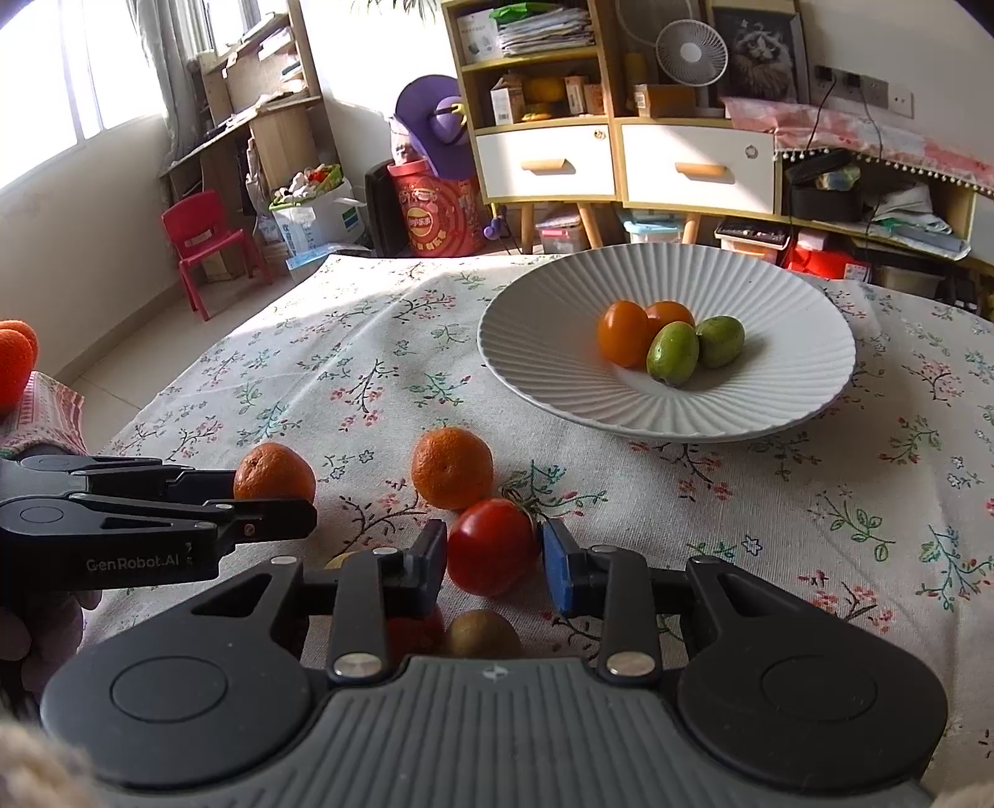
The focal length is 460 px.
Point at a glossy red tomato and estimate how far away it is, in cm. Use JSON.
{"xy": [491, 542], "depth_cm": 13.6}
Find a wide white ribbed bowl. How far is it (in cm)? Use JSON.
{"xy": [536, 335], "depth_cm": 25.4}
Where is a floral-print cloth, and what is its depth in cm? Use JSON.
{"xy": [864, 509], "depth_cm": 14.8}
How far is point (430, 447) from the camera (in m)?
0.194
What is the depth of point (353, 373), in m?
0.302
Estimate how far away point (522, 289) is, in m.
0.279
